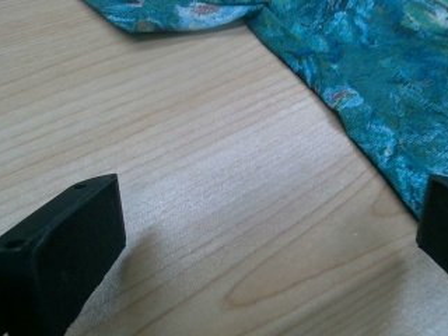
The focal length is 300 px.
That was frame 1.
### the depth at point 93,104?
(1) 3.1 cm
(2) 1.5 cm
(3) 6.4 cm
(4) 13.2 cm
(4) 13.2 cm

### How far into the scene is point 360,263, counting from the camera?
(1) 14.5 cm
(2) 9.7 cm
(2) 9.7 cm

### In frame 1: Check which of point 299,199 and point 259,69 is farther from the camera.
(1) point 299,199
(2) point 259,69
(2) point 259,69

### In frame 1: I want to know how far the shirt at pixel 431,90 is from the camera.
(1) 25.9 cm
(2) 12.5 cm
(2) 12.5 cm

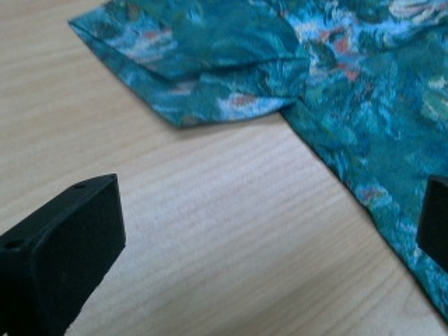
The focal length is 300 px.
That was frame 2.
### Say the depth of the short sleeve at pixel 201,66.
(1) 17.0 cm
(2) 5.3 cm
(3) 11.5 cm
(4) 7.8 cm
(1) 17.0 cm

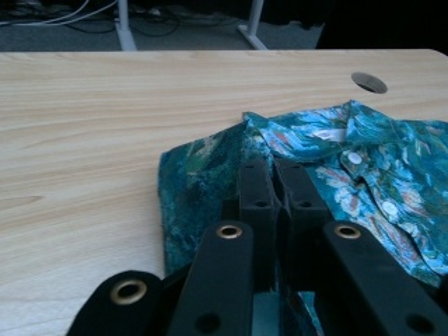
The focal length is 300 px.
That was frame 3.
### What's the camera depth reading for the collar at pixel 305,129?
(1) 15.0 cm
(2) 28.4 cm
(2) 28.4 cm

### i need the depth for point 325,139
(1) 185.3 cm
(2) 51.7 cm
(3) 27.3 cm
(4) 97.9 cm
(3) 27.3 cm

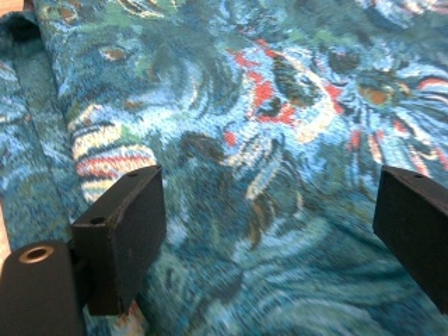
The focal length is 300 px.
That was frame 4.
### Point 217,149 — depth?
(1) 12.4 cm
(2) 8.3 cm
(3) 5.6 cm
(1) 12.4 cm

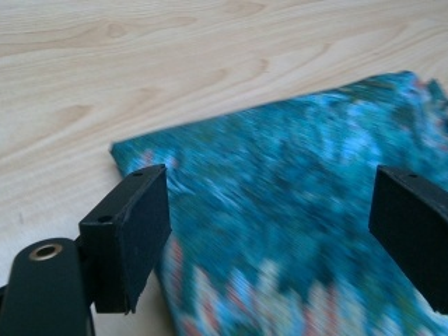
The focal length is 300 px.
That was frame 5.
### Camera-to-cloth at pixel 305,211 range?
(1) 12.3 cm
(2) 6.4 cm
(1) 12.3 cm

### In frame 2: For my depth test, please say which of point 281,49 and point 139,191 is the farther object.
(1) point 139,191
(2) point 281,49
(2) point 281,49

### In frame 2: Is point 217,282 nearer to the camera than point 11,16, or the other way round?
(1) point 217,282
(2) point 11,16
(1) point 217,282

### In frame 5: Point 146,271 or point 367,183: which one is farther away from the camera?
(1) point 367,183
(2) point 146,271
(1) point 367,183

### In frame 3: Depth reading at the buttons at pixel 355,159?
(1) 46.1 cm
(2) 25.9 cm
(2) 25.9 cm

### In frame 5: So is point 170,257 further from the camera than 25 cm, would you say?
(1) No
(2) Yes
(1) No

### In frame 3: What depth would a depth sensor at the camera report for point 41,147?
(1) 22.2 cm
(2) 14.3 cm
(1) 22.2 cm

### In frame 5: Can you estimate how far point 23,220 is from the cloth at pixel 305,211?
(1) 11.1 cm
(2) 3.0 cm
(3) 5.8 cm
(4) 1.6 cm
(1) 11.1 cm

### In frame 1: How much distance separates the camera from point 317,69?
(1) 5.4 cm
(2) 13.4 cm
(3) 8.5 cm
(2) 13.4 cm

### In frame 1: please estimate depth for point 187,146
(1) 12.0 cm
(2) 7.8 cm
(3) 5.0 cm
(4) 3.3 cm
(1) 12.0 cm

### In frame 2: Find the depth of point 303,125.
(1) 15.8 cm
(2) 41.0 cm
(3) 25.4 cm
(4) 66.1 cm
(1) 15.8 cm

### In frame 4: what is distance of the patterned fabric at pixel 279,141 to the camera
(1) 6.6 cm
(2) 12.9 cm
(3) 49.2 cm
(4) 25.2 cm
(2) 12.9 cm

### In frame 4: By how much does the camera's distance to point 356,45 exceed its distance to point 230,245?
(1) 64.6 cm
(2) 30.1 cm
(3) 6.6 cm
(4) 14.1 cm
(3) 6.6 cm

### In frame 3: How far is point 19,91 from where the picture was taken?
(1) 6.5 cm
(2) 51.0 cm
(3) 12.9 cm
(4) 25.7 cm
(4) 25.7 cm

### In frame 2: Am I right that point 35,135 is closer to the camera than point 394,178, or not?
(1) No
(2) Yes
(1) No

